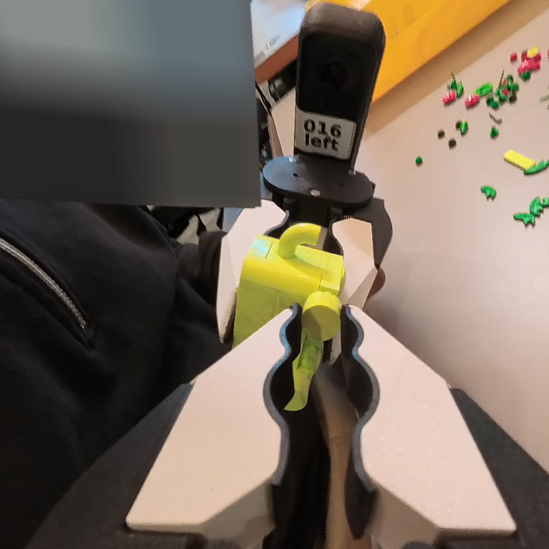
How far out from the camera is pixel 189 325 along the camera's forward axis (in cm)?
33.0

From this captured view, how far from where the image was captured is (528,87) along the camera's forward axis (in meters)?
0.38

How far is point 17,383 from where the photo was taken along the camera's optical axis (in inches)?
7.35

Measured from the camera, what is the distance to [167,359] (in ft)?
0.96

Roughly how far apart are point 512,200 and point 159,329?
288 mm

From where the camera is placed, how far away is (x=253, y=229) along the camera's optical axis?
219mm

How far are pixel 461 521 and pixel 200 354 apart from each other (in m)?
0.27

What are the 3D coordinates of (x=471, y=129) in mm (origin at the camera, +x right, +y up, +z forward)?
(197, 138, 390)

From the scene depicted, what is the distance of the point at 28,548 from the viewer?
58mm

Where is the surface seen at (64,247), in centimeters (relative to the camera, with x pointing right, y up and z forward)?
(-12.4, 1.2, 25.6)

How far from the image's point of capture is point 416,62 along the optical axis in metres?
0.54

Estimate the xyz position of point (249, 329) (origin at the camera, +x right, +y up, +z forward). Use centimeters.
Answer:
(-1.0, -2.6, 16.9)

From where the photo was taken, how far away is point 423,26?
0.52 meters

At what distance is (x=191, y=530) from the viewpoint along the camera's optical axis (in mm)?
58
